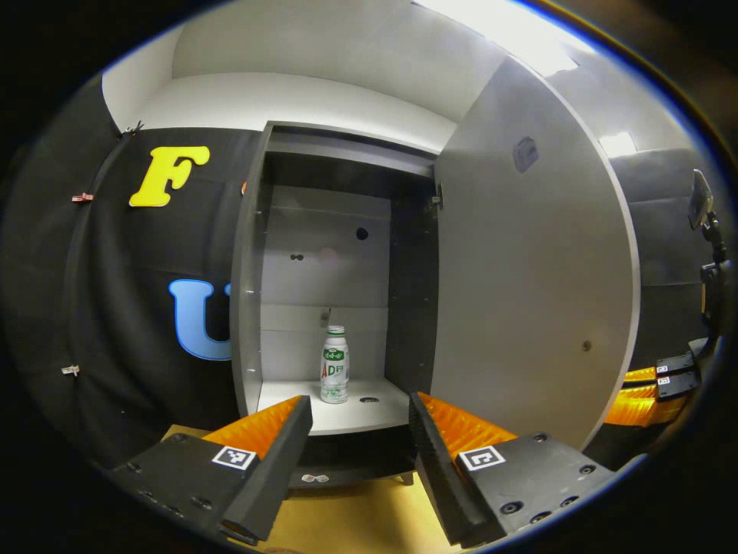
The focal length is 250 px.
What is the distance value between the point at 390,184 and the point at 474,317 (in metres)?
0.409

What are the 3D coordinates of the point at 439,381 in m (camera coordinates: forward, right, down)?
(0.410, 0.133, 0.220)

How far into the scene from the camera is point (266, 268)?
0.603 m

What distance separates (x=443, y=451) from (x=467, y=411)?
0.321 metres

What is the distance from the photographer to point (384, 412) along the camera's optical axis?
1.488ft

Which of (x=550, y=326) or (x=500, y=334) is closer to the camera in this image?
(x=550, y=326)

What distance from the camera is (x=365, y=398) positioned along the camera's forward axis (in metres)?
0.523

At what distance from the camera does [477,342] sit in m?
0.334

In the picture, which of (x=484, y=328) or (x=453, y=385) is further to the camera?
(x=453, y=385)

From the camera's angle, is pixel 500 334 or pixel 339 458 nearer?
pixel 500 334

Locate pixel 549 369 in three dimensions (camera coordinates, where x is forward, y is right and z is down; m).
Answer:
(0.207, 0.208, 0.119)

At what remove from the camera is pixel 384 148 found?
44.6cm

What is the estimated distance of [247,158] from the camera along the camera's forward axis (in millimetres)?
788

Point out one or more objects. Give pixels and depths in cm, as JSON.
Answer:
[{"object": "grey cabinet", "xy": [324, 269], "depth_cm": 65.3}, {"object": "small white bottle", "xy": [334, 375], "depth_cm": 49.5}, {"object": "cabinet door", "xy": [531, 285], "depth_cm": 25.2}]

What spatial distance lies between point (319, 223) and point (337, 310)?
0.907ft

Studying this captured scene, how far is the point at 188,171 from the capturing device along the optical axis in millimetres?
670

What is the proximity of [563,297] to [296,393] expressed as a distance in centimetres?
58.7

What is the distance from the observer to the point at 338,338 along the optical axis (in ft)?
1.703
